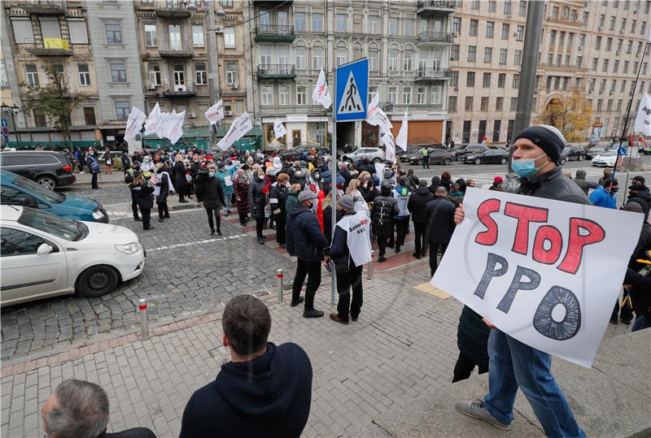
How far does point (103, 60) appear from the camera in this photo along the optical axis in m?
35.8

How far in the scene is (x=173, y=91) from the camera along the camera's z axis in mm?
38031

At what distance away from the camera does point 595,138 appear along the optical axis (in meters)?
42.5

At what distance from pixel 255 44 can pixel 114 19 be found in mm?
13399

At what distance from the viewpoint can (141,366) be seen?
15.3 ft

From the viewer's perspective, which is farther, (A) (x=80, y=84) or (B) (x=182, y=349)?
(A) (x=80, y=84)

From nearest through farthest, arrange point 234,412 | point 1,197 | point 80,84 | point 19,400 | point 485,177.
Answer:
point 234,412
point 19,400
point 1,197
point 485,177
point 80,84

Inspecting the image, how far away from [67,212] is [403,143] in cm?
1129

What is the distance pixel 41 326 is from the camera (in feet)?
18.4

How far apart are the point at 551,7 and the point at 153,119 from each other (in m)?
54.3

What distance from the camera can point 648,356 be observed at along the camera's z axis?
3598mm

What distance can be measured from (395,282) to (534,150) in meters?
5.32

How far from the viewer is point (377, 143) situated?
139 ft

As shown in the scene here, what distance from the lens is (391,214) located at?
8172 mm

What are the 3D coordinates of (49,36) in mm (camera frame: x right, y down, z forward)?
(-26402, -17497, 34938)

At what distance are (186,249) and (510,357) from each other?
825cm

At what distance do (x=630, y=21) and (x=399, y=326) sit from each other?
248 feet

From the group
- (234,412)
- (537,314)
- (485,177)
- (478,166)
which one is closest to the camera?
(234,412)

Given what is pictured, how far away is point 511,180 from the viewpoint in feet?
8.79

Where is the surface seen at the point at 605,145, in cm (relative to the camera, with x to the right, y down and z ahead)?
(3457, -916, 4522)

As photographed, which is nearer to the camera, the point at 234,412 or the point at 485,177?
the point at 234,412

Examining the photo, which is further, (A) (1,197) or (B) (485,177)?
(B) (485,177)

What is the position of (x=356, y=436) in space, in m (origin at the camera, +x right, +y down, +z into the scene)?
(0.23, 1.62, 2.72)
